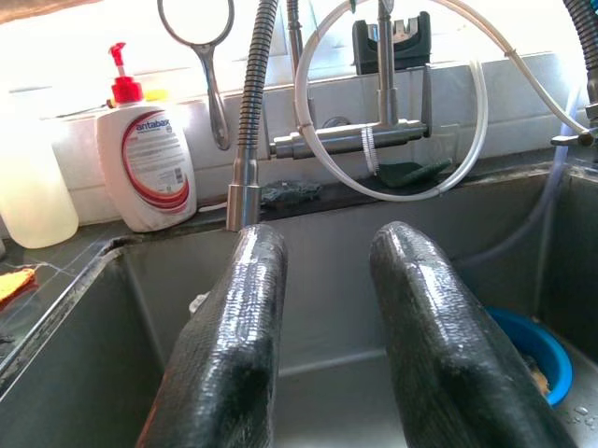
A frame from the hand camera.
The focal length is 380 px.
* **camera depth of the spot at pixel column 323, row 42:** 17.5 inches
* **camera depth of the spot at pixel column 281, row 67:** 16.6 inches
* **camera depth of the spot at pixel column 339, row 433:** 16.3 inches
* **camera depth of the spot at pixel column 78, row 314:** 11.9 inches
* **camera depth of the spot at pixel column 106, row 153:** 15.0 inches
